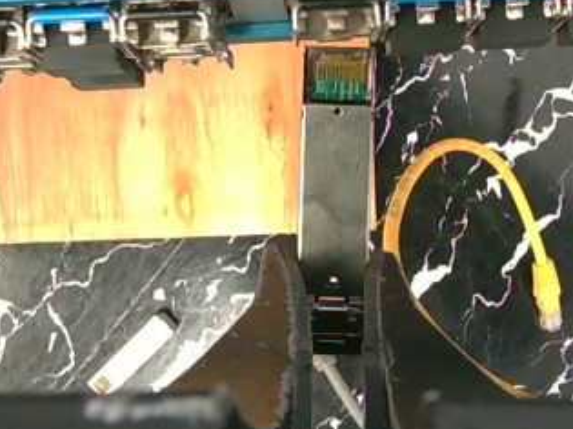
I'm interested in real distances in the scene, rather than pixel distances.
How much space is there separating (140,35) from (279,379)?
0.191 feet

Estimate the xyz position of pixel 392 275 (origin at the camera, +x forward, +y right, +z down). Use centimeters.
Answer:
(12.7, 1.9, 1.1)

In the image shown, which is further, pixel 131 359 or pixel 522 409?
pixel 131 359

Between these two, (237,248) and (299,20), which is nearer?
(299,20)

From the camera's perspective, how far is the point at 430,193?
1.384ft

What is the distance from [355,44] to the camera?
13.2 cm

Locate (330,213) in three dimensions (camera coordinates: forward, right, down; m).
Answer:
(0.135, 0.008, 0.000)

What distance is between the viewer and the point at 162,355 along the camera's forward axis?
1.379 feet

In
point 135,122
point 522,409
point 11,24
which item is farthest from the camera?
point 135,122

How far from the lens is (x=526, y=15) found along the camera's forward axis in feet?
0.360

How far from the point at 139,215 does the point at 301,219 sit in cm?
28.6

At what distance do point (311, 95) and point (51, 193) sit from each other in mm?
307

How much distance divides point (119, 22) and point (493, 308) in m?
0.358

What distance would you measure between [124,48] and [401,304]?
0.193ft

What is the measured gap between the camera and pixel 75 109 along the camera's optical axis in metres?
0.408

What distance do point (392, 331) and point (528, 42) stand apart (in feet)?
0.175

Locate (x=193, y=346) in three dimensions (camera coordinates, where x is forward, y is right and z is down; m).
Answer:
(0.421, -0.052, 0.075)

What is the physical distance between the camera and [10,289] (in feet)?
1.380

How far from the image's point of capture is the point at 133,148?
0.408 m

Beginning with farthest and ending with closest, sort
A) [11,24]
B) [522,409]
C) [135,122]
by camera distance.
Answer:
[135,122] > [11,24] > [522,409]

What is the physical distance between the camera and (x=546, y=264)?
0.404m

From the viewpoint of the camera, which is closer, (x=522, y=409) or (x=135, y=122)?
(x=522, y=409)

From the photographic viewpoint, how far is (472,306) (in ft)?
1.385
